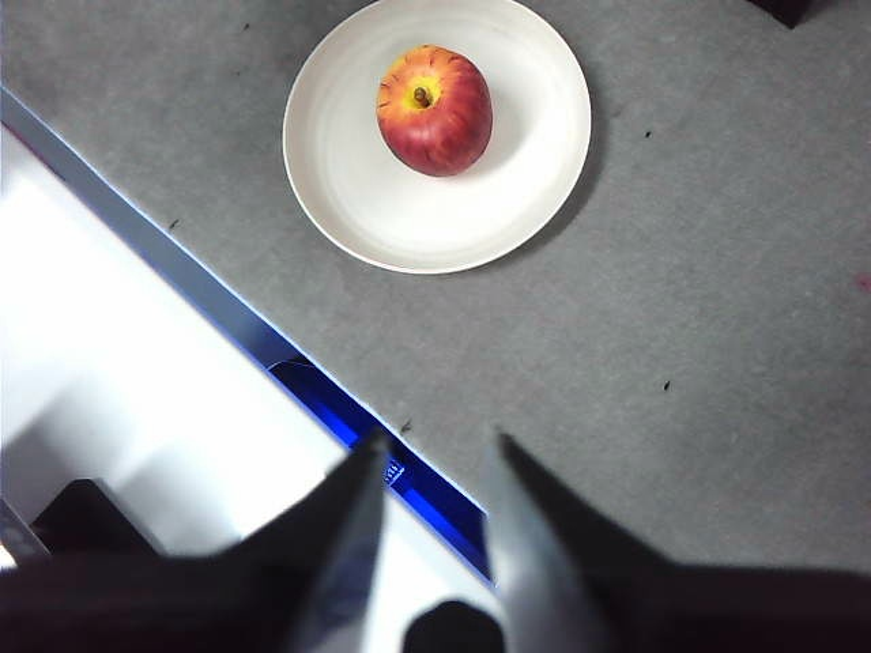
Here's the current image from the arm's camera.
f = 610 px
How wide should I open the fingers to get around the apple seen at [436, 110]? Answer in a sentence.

The apple seen at [436, 110] is approximately 7.0 cm in width.

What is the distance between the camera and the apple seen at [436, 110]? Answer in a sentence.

The camera is separated from the apple seen at [436, 110] by 35.8 cm.

